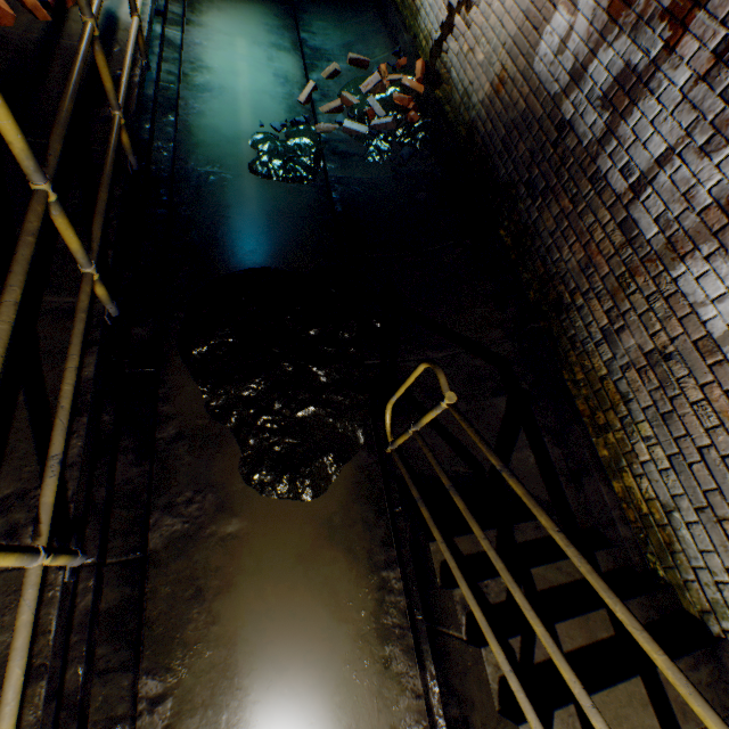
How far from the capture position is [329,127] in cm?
467

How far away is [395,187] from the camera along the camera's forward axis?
438cm

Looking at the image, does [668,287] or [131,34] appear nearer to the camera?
[668,287]

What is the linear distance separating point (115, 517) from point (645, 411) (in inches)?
136

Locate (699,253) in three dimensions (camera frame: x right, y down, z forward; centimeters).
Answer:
(190, -63, 207)

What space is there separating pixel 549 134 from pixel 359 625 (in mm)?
4032

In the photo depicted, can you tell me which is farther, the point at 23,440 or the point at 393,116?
the point at 393,116

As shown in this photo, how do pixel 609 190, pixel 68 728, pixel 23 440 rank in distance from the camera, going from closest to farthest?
pixel 23 440, pixel 68 728, pixel 609 190

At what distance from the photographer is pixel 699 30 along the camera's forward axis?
6.58 feet

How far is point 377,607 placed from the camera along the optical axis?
2523 mm

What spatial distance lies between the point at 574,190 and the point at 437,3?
3.72 metres

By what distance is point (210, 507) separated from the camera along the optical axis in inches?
99.9

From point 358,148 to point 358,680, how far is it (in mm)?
5308

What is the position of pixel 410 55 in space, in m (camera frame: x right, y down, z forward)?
(0.65, -4.35, 5.13)

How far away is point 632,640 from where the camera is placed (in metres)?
2.06

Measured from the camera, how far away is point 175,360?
2.95m

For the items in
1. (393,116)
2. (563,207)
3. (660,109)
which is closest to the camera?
(660,109)

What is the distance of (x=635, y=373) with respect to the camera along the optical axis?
2.45 meters

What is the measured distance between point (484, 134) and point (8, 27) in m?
4.12

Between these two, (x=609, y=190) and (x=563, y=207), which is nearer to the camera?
(x=609, y=190)

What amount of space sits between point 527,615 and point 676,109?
2.85 meters

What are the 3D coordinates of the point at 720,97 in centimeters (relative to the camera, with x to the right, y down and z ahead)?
(189, -142, 194)

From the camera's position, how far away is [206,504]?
2541mm
